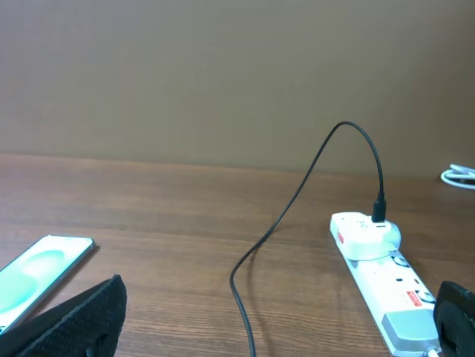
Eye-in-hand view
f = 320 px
how far is the phone off the gripper centerline, left or right?
Answer: left 26 cm
I need the approach-axis distance from the fingertips to the phone.
Answer: 15 cm
What is the vertical displacement of the phone from the gripper axis in the tool frame?
Answer: down 16 cm
